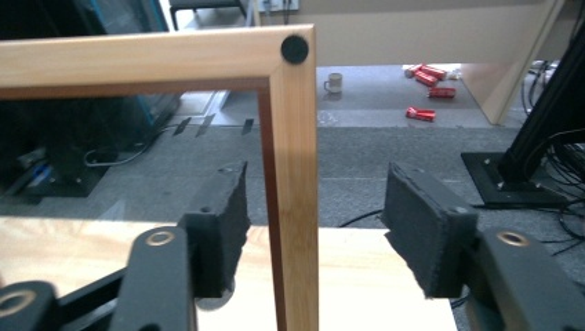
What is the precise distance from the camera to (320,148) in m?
1.512

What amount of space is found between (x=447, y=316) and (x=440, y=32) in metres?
1.327

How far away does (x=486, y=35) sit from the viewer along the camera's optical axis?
4.207 feet

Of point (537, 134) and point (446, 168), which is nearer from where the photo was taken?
point (537, 134)

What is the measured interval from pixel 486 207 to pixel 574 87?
19.16 inches

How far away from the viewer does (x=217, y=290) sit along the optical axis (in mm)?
74

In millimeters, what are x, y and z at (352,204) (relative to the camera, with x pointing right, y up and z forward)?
(248, -163, 1232)

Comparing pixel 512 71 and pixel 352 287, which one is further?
pixel 512 71

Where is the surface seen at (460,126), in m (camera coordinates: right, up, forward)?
(0.870, 0.202, 1.545)

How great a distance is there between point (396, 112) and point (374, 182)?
1.877 ft

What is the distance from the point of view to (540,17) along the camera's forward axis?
121.8cm

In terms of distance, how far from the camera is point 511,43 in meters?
1.298

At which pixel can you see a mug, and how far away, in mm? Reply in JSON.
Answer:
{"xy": [334, 83], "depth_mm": 1856}

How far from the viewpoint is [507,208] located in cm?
115.3

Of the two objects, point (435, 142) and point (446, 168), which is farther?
point (435, 142)

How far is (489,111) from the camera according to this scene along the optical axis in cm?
158.1

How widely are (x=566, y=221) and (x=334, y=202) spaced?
0.847 m

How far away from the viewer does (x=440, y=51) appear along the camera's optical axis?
1.348m
